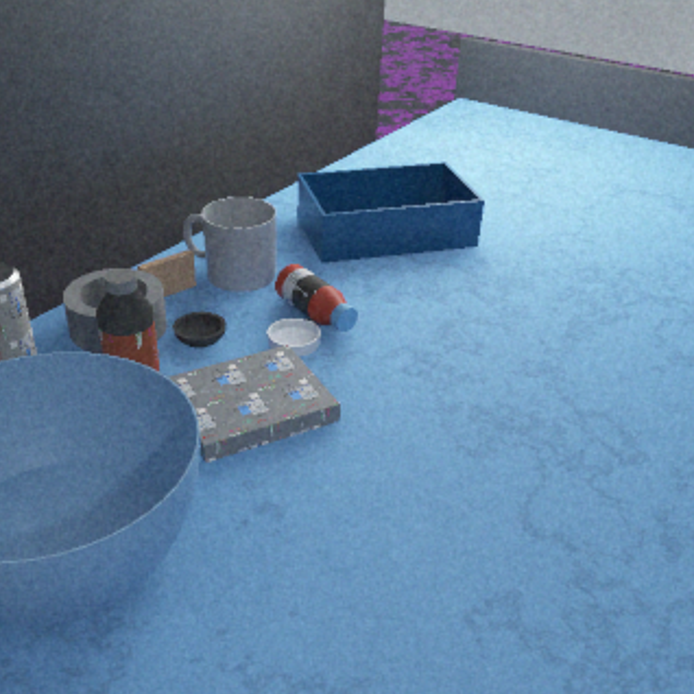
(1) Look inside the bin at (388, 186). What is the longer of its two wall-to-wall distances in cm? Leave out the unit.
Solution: 21.2
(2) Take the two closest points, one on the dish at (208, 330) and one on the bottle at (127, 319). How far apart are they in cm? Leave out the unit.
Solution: 4.8
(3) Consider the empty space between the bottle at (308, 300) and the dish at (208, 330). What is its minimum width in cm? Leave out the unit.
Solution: 8.4
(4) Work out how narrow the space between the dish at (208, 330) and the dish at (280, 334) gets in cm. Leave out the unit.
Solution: 4.7
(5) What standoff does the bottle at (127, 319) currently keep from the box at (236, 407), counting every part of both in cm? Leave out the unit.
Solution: 1.3
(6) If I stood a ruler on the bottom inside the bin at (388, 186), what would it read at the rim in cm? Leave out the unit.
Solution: 6.3
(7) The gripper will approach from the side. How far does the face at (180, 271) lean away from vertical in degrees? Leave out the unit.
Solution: 0
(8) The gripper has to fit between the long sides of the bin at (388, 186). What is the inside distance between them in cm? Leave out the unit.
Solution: 13.1
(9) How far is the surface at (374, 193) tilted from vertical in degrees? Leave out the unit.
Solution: 0
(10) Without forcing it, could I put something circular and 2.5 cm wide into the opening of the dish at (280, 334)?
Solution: Yes.
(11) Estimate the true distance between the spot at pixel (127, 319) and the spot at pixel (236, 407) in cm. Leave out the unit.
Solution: 13.4
